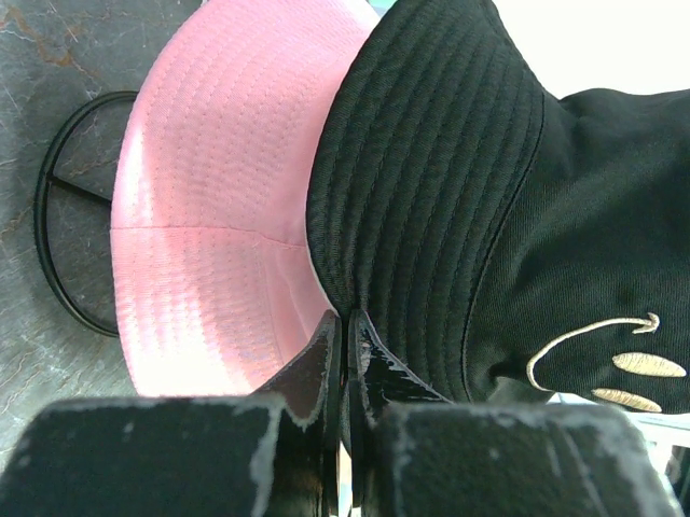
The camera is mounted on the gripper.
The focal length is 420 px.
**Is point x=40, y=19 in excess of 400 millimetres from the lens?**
no

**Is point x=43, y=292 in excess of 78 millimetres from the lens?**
yes

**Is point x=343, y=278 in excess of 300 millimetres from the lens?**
no

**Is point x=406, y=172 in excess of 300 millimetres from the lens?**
no

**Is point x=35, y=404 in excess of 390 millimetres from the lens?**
no

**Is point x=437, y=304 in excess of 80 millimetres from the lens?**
yes

